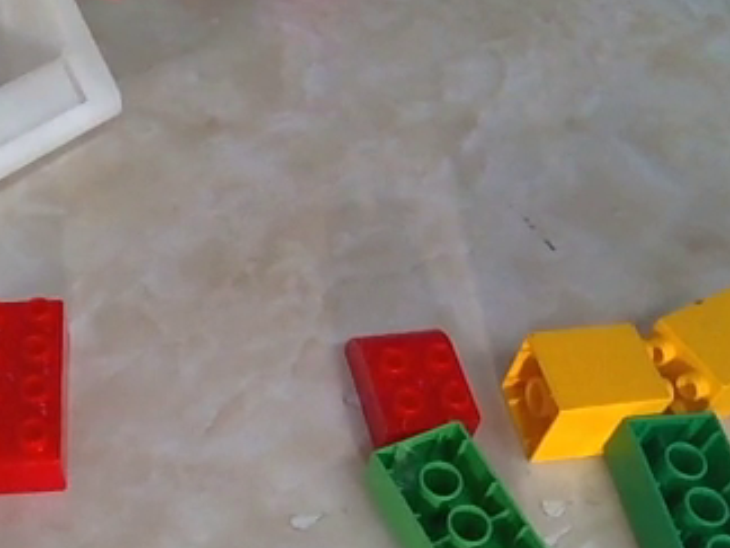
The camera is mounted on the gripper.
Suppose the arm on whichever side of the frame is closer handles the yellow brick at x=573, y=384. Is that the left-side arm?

no

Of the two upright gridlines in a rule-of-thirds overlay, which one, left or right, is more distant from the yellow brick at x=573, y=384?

left

